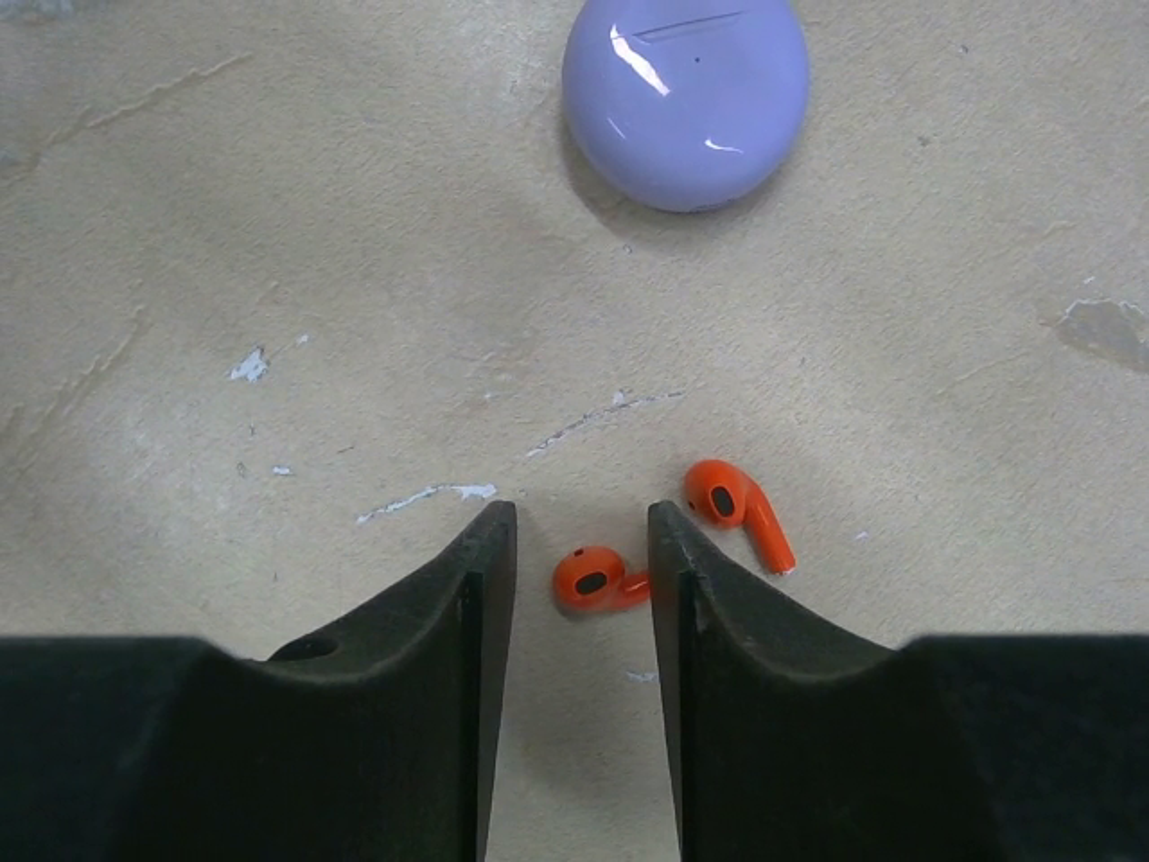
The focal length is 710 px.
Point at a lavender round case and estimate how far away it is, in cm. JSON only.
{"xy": [684, 90], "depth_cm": 13.3}
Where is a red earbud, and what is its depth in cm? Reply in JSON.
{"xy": [724, 494], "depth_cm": 14.4}
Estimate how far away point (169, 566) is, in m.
0.149
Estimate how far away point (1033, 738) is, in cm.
3.2
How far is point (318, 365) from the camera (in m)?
0.149
